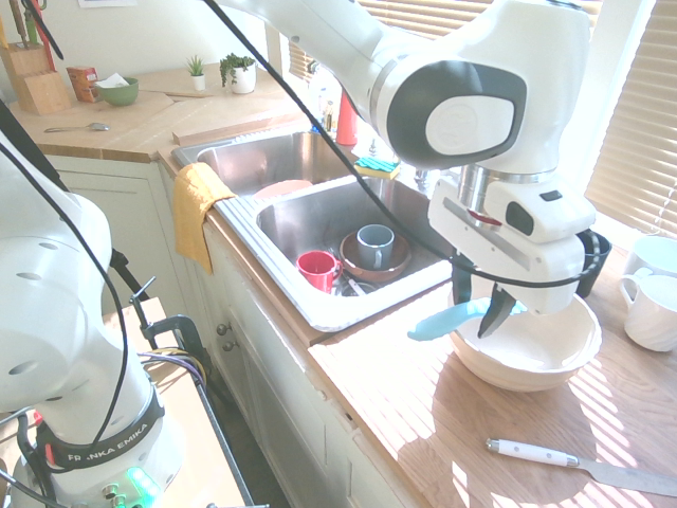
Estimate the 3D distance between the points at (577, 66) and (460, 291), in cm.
28.1
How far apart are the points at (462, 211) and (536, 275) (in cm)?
12.2
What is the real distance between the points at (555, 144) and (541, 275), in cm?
11.5
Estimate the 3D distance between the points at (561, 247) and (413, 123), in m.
0.171
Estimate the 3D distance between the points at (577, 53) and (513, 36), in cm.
5.3
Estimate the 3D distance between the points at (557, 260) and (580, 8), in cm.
19.3
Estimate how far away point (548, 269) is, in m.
0.358
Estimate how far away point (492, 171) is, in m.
0.373
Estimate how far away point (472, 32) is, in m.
0.315
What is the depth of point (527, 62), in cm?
31.5
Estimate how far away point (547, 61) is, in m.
0.316
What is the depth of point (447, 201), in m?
0.489
